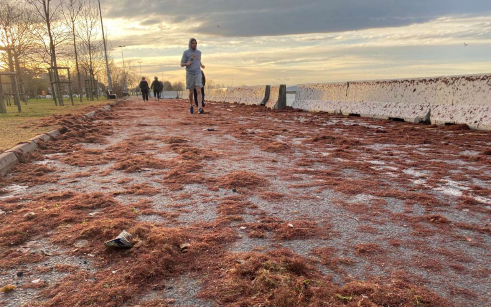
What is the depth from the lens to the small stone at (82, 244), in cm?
226.8
